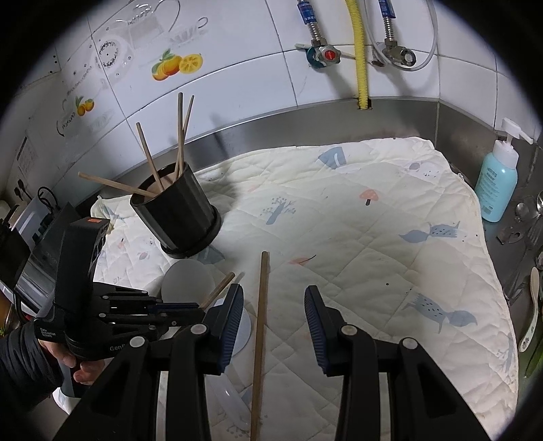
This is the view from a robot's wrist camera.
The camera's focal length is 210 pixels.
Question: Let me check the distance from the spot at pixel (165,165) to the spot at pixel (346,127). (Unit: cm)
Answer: Roughly 35.7 cm.

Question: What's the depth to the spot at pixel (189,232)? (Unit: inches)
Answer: Roughly 11.0 in.

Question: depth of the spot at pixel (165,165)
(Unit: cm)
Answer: Roughly 36.5 cm.

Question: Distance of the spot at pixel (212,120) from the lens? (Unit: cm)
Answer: Roughly 33.7 cm.

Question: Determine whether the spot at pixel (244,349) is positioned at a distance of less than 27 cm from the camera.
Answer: Yes.

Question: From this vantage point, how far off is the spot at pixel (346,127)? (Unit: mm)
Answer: Roughly 327 mm.

